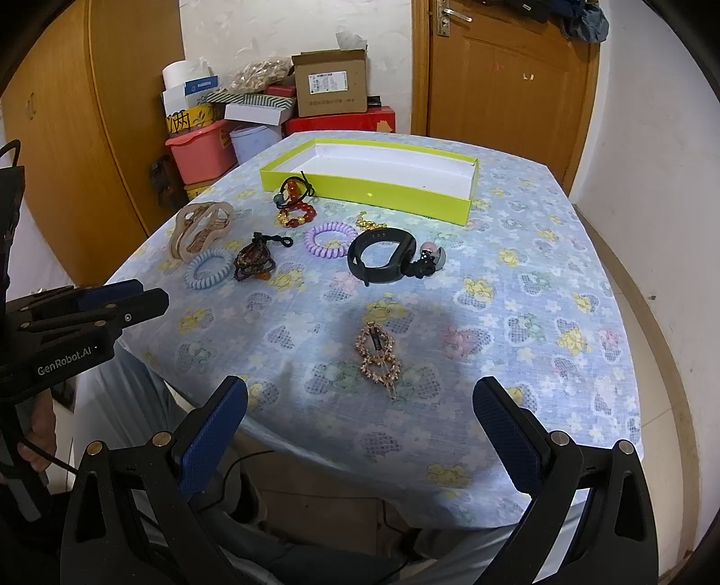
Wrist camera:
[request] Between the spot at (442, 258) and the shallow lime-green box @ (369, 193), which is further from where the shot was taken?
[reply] The shallow lime-green box @ (369, 193)
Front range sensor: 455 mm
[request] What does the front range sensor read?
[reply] 455 mm
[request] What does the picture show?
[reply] Gripper jaws reach toward a cloth-covered table holding bracelets, hair ties, other small accessories and an open shallow box.
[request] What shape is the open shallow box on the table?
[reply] Rectangular.
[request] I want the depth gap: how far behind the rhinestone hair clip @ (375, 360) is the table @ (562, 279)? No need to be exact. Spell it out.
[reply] Forty-five millimetres
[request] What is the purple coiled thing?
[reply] It is a spiral hair tie.
